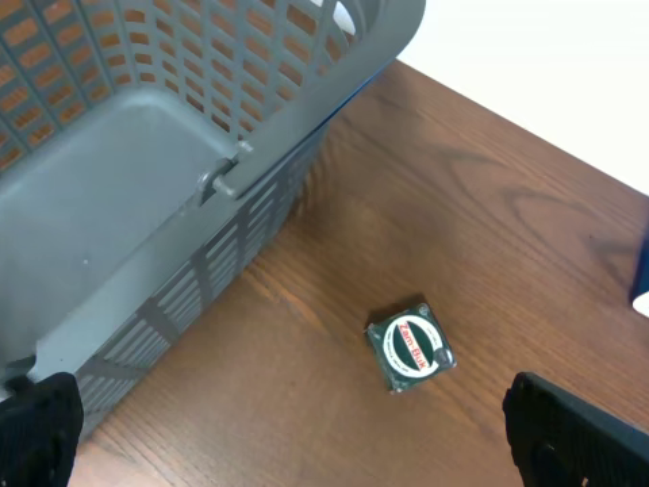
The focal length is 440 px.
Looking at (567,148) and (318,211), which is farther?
(567,148)

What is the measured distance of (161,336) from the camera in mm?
293

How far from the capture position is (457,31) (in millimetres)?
505

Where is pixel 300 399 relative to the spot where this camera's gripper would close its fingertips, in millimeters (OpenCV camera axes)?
(-14, 107, 301)

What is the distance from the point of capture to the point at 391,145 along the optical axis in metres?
0.517

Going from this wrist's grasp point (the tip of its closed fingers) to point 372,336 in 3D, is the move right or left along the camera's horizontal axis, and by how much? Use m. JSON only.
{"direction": "right", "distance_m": 0.051}

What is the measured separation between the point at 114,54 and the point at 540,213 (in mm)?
488

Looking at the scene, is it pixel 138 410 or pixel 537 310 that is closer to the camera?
pixel 138 410

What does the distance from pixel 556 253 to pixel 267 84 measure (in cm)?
35.8

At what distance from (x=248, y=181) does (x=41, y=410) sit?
0.107 metres

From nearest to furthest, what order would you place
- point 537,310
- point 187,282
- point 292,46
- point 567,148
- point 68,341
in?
point 68,341
point 187,282
point 292,46
point 537,310
point 567,148

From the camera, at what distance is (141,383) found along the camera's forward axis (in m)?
0.378

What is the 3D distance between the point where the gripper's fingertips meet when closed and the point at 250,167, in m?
0.102

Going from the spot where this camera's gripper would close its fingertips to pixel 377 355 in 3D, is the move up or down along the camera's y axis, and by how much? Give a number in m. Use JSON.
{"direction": "down", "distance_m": 0.068}

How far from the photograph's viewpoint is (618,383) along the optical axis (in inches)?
17.75

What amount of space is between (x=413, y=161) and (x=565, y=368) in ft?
0.866

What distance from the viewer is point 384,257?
1.515ft

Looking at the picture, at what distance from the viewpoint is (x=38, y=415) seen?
8.0 cm

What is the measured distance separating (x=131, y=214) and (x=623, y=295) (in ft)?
1.712

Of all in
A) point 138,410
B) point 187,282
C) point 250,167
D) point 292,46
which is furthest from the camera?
point 138,410

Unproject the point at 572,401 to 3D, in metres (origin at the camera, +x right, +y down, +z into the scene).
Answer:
(0.042, 0.027, 0.078)

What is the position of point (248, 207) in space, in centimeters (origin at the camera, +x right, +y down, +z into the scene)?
(-4.3, -2.0, 24.1)

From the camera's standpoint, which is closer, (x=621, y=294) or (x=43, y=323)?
(x=43, y=323)

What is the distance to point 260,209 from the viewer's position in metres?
0.273

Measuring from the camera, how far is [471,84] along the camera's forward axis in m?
0.549

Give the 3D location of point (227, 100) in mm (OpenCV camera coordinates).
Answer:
(-93, -136, 411)

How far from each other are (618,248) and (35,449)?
1.893 feet
